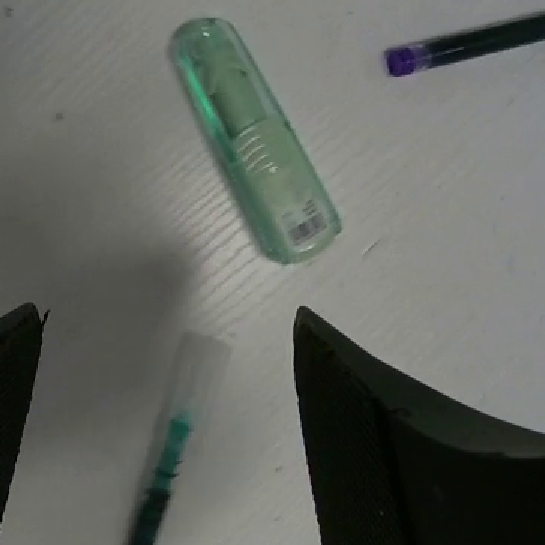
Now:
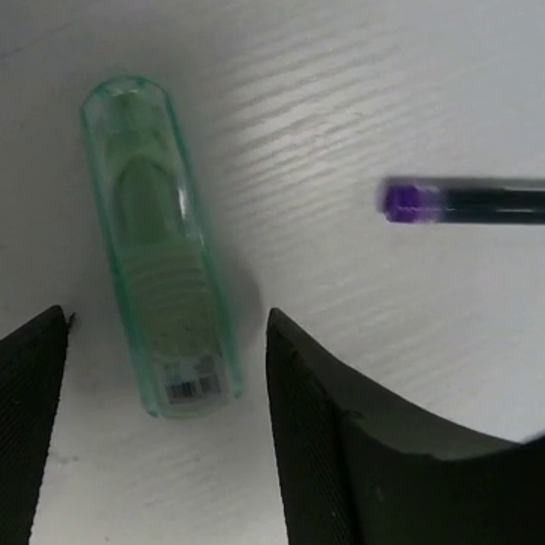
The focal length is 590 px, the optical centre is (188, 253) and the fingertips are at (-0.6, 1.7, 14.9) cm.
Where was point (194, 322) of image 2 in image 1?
[293, 176]
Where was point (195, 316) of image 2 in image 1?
[293, 171]
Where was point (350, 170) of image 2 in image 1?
[359, 51]
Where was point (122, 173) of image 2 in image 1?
[217, 82]
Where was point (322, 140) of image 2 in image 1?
[334, 36]
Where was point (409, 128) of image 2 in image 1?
[388, 13]
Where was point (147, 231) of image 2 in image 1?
[243, 118]
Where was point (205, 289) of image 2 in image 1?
[294, 151]
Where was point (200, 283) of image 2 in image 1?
[288, 147]
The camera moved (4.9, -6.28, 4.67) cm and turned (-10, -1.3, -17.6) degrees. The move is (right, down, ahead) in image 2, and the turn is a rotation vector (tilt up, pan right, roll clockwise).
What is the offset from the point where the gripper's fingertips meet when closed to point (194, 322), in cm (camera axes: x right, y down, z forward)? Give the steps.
Same point in image 1: (293, 176)
Lens distortion: small
Corrected for the turn = (293, 176) rotated by (10, 1.3, 17.6) degrees = (346, 108)
Parallax in y = 108 - 322 = -214 px
Pixels from centre = 108 - 253 = -145 px
Depth = (focal length * move down - pixels from centre * move ahead) / parallax = (590 * (-6.28) - (-145) * 4.67) / (-214) = (-3705.2 - (-677.15)) / (-214) = -3028.05 / (-214) = 14.1 cm
Right of the camera = (x - centre x) * depth / focal length = (194 - 188) * 14.1 / 590 = 0.1 cm
Down from the camera = (y - centre y) * depth / focal length = (322 - 253) * 14.1 / 590 = 1.6 cm
Offset = (right, down, depth) - fingertips = (0.1, 1.6, 14.1) - (-0.6, 1.7, 14.9) = (0.7, -0.1, -0.8) cm
Would closing now pinch that exact spot? yes
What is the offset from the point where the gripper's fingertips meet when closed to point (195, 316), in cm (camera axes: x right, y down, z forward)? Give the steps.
Same point in image 1: (293, 171)
Lens distortion: small
Corrected for the turn = (293, 171) rotated by (10, 1.3, 17.6) degrees = (348, 103)
Parallax in y = 103 - 316 = -213 px
Pixels from centre = 103 - 253 = -150 px
Depth = (focal length * move down - pixels from centre * move ahead) / parallax = (590 * (-6.28) - (-150) * 4.67) / (-213) = (-3705.2 - (-700.5)) / (-213) = -3004.7 / (-213) = 14.1 cm
Right of the camera = (x - centre x) * depth / focal length = (195 - 188) * 14.1 / 590 = 0.2 cm
Down from the camera = (y - centre y) * depth / focal length = (316 - 253) * 14.1 / 590 = 1.5 cm
Offset = (right, down, depth) - fingertips = (0.2, 1.5, 14.1) - (-0.6, 1.7, 14.9) = (0.8, -0.2, -0.8) cm
Would closing now pinch that exact spot? yes
